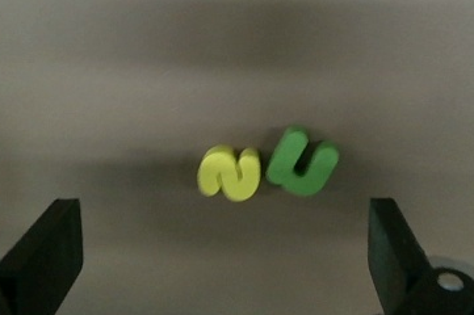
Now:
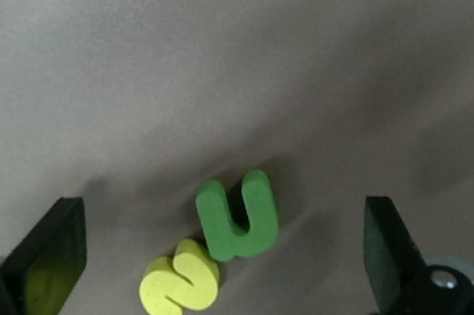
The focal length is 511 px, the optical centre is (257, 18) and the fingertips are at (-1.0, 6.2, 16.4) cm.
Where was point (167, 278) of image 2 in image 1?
[227, 164]
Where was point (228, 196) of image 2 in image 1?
[306, 145]
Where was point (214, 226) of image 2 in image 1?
[287, 156]
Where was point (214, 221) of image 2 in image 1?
[289, 153]
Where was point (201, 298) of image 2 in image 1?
[239, 192]
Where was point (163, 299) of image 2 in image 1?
[214, 175]
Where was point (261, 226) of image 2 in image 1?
[314, 179]
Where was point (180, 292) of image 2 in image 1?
[229, 178]
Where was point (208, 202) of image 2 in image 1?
[292, 139]
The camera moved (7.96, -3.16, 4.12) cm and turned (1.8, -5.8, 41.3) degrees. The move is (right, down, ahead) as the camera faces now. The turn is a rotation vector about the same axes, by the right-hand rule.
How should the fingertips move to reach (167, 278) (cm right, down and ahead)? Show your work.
Same point in image 1: (227, 164)
Lens distortion: small
With the camera's turn undone = (227, 164) rotated by (-1.8, 5.8, -41.3) degrees = (386, 147)
Parallax in x = 386 − 167 = 219 px
Pixels from centre = 386 − 257 = 129 px
Depth = (focal length × move right − pixels from centre × move ahead) / parallax = (511 × 7.96 − 129 × 4.12) / 219 = (4067.56 − 531.48) / 219 = 3536.08 / 219 = 16.1 cm
Right of the camera = (x − centre x) × depth / focal length = (167 − 257) × 16.1 / 511 = -2.8 cm
Down from the camera = (y − centre y) × depth / focal length = (278 − 18) × 16.1 / 511 = 8.2 cm
Offset = (right, down, depth) − fingertips = (-2.8, 8.2, 16.1) − (-1.0, 6.2, 16.4) = (-1.8, 2.0, -0.3) cm
Between the fingers? no
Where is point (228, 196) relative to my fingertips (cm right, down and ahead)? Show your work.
Same point in image 1: (306, 145)
Lens distortion: small
With the camera's turn undone = (306, 145) rotated by (-1.8, 5.8, -41.3) degrees = (435, 80)
Parallax in x = 435 − 228 = 207 px
Pixels from centre = 435 − 257 = 178 px
Depth = (focal length × move right − pixels from centre × move ahead) / parallax = (511 × 7.96 − 178 × 4.12) / 207 = (4067.56 − 733.36) / 207 = 3334.2 / 207 = 16.1 cm
Right of the camera = (x − centre x) × depth / focal length = (228 − 257) × 16.1 / 511 = -0.9 cm
Down from the camera = (y − centre y) × depth / focal length = (196 − 18) × 16.1 / 511 = 5.6 cm
Offset = (right, down, depth) − fingertips = (-0.9, 5.6, 16.1) − (-1.0, 6.2, 16.4) = (0.1, -0.6, -0.3) cm
Between the fingers? yes
